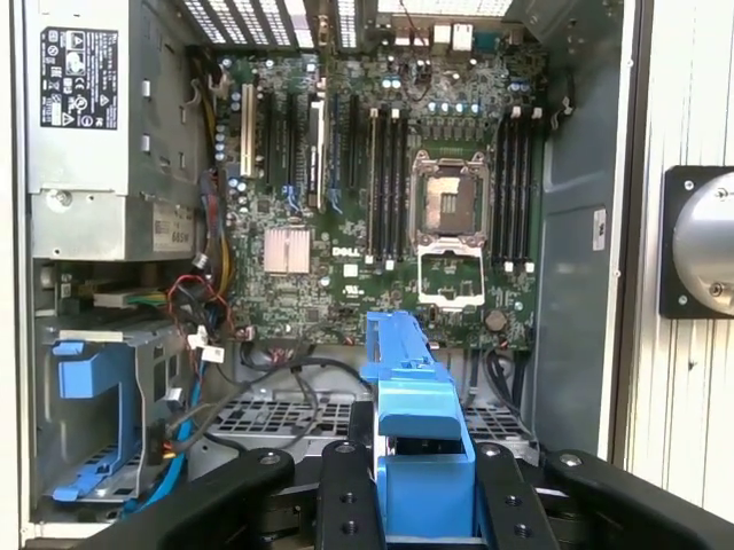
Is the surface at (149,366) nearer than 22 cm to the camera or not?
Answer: no
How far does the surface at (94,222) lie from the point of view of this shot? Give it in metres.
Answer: I'd say 0.304 m.
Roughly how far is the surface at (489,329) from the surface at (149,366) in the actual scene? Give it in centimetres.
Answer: About 31.3 cm apart.
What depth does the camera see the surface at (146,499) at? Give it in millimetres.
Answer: Close to 324 mm.
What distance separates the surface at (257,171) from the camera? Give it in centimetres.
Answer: Close to 44.7 cm.
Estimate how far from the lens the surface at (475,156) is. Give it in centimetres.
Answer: 44.6 cm.
